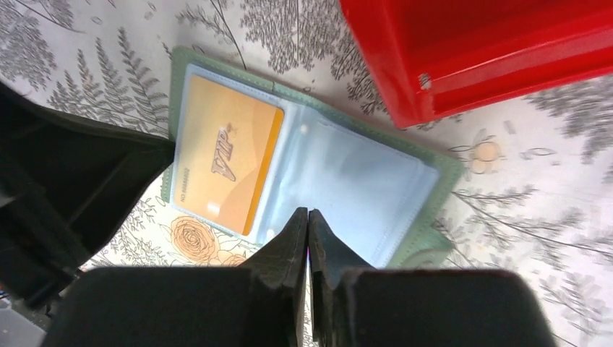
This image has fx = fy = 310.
- Relative to the yellow-tan card @ <230, 123>, does the gripper go away from or toward it when sliding slightly left in the camera's view?
- Toward.
- In a left-right flipped copy of this image, is the yellow-tan card @ <230, 123> to the right or left of the gripper?
- Right.
- If the camera had to dodge the sage-green card holder @ <422, 247>, which way should it dodge, left or right?
- Left.
